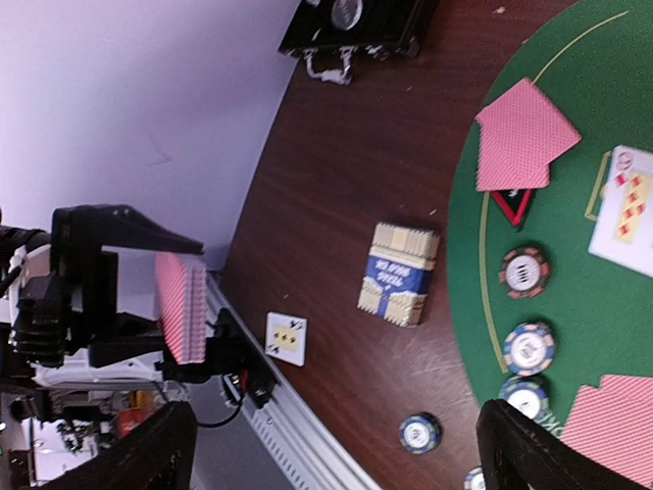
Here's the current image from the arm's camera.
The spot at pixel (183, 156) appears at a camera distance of 56.5 cm.
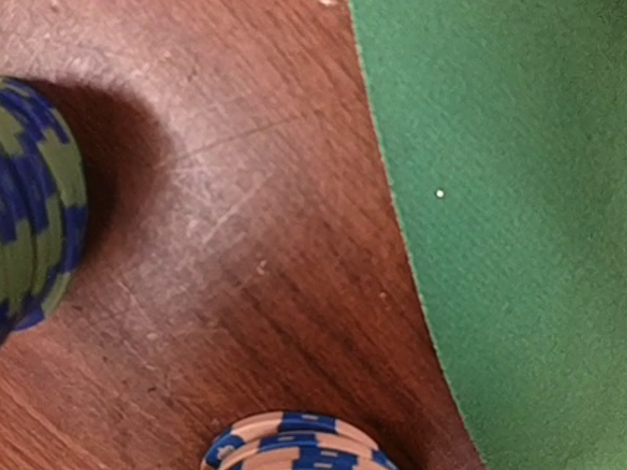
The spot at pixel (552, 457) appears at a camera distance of 8.8 cm.
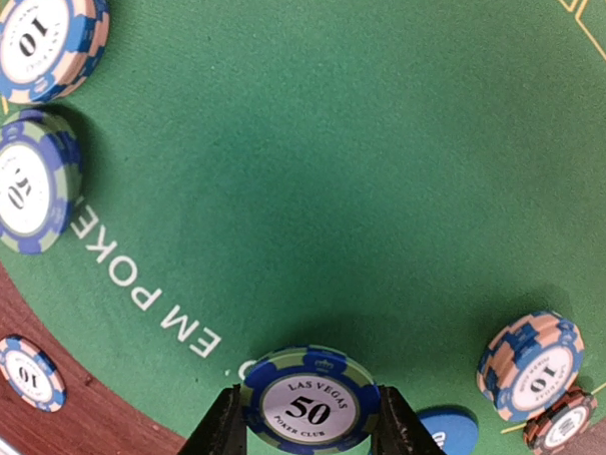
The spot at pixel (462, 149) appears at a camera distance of 8.9 cm.
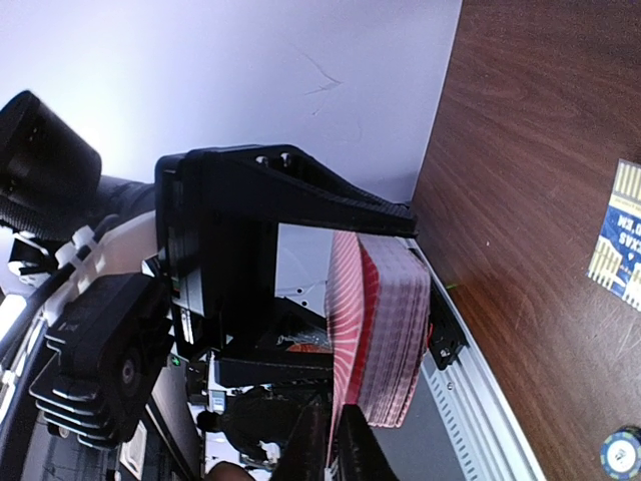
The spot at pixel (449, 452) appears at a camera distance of 37.5 cm.
